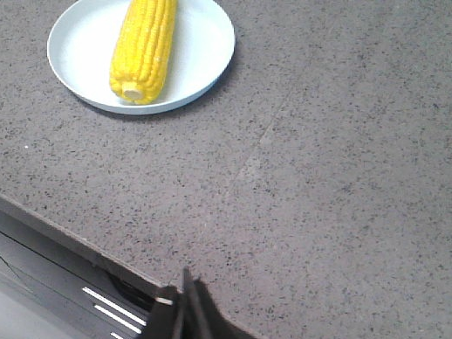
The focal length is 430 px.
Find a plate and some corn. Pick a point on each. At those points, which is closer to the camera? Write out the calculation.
Plate: at (84, 35), depth ~ 45.3 cm
Corn: at (141, 52), depth ~ 37.6 cm
Depths: 37.6 < 45.3
Closer to the camera: corn
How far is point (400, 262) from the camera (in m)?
0.319
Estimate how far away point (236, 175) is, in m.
0.363
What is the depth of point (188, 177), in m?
0.363
